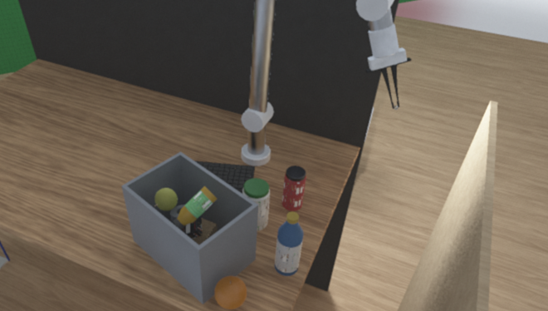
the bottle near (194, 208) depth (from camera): 1.094 m
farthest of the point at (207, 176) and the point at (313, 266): the point at (313, 266)
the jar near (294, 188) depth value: 1.332 m
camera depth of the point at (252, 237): 1.168 m
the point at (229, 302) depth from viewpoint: 1.076 m
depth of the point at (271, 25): 1.261 m
